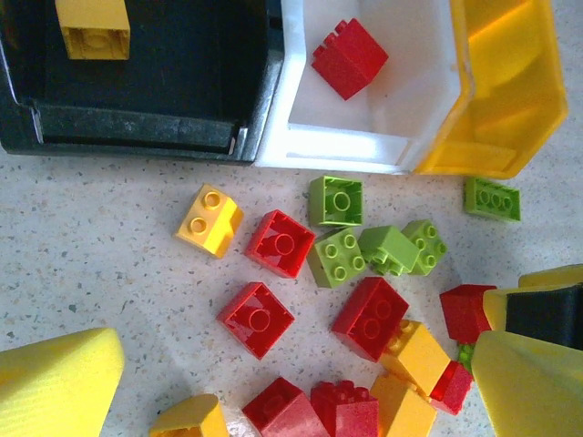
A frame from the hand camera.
Splitting the image with a vertical line between the yellow brick @ (92, 26) and the red brick @ (349, 58), is the yellow brick @ (92, 26) in the left or right part?
=> left
If the red brick @ (349, 58) and the yellow brick @ (92, 26) swapped places, which one would move leftward in the picture, the red brick @ (349, 58) or the yellow brick @ (92, 26)?
=> the red brick
